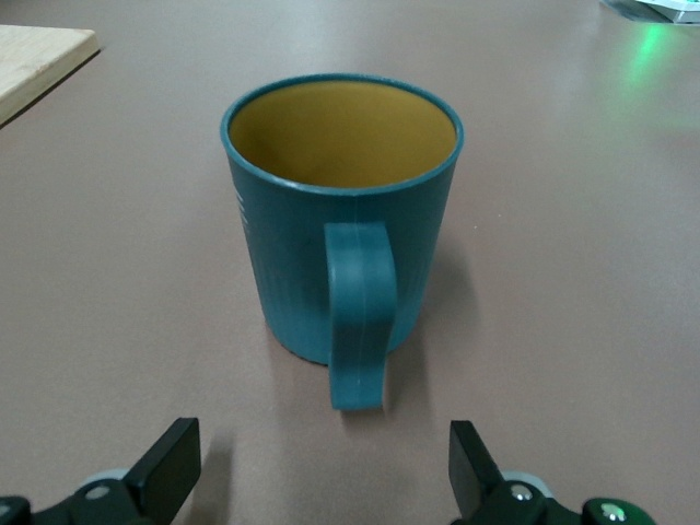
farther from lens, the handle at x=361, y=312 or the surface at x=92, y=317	surface at x=92, y=317
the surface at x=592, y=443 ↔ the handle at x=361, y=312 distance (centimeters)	11.8
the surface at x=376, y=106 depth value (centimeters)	17.2
